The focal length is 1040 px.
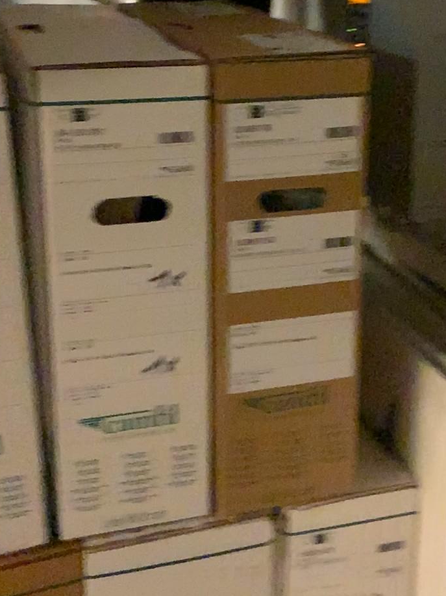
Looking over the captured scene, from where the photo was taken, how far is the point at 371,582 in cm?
153

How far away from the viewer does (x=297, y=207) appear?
1.31 m

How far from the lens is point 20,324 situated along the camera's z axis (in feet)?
4.14

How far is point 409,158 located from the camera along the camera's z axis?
59.9 inches

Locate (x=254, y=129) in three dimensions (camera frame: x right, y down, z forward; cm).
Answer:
(4, -20, 125)

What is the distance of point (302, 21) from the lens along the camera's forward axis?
1.71 m

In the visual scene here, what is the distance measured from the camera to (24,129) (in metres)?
1.18

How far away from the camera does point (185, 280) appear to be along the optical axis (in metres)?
1.31

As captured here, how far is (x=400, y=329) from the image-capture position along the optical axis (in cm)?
156

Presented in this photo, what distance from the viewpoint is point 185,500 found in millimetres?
1426

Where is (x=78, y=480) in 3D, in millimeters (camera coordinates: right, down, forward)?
(-182, 230, 1372)

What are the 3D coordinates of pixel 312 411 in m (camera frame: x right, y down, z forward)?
(0.12, 0.15, 1.42)
